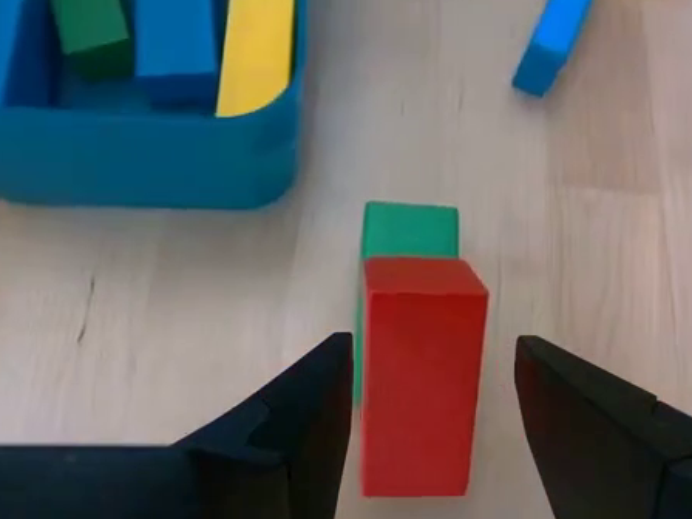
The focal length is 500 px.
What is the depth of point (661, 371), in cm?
17.7
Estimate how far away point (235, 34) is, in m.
0.183
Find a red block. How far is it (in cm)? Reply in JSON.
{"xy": [419, 334], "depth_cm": 9.7}
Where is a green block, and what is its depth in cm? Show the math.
Location: (88, 13)
Edge pixels: (61, 40), (127, 23)
Span in the image = √((127 − 61)² + (40 − 23)²) = 68 px
Actual span ≈ 2.4 cm
Depth = focal length × actual span ÷ span in the image = 500 × 2.4 ÷ 68 = 17.6 cm
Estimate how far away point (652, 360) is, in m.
0.178
